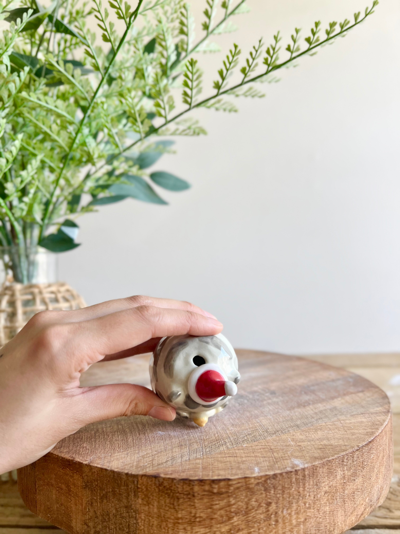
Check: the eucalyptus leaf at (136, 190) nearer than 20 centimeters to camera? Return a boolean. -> False
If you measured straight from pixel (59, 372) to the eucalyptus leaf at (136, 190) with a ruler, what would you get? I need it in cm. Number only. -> 24
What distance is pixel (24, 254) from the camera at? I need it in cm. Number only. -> 53
